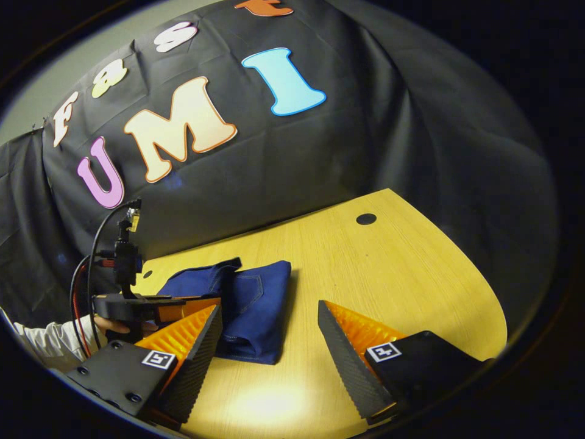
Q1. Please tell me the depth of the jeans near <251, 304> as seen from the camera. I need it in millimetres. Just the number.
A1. 325

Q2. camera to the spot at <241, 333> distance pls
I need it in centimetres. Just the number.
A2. 25.7

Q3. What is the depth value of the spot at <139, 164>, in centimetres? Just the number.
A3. 50.2

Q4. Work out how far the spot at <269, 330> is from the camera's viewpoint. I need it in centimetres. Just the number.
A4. 26.2

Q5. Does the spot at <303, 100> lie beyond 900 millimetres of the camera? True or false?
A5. False

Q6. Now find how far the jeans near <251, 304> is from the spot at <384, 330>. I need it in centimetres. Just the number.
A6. 28.9

